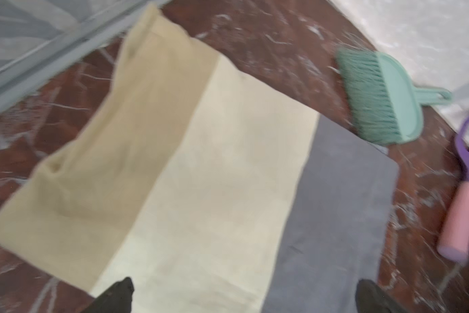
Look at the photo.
the green hand brush left or right of hand	right
fingertip-to-purple garden fork lateral offset (inches)	9.3 to the right
fingertip approach offset of the purple garden fork (inches)	4.9
end effector advance needed to reach the green hand brush (inches)	9.1
